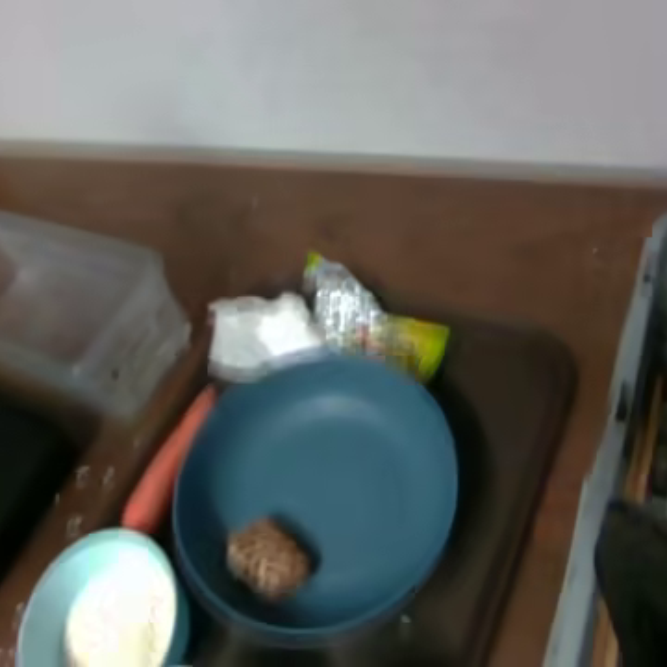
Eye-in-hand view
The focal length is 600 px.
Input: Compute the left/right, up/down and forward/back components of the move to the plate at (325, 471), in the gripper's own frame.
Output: Right by 24 mm / down by 217 mm / forward by 301 mm
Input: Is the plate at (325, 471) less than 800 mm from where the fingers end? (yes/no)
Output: Yes
